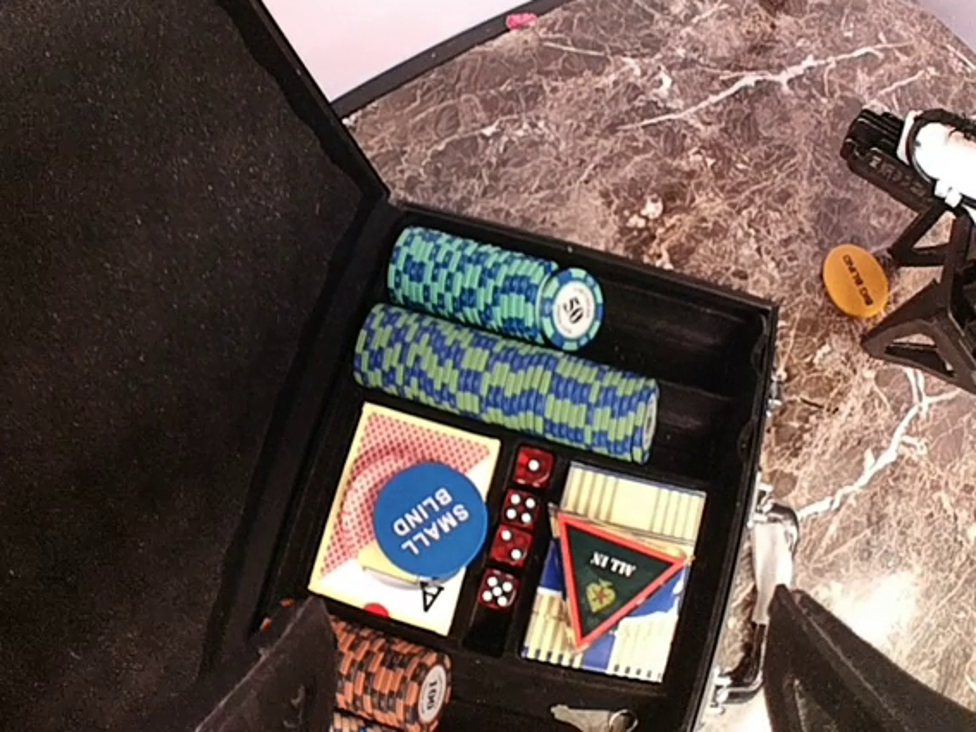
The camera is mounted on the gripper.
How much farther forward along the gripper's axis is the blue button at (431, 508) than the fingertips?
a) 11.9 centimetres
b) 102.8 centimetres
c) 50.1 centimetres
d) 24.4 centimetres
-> a
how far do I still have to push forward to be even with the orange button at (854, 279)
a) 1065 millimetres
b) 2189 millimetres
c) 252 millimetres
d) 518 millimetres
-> c
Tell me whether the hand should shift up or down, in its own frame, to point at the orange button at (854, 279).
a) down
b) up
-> a
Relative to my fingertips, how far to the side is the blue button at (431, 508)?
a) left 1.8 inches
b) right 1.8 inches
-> a
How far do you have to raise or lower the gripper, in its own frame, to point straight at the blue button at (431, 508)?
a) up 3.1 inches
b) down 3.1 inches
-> b
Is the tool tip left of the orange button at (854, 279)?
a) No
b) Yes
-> b
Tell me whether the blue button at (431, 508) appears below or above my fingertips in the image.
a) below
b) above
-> b
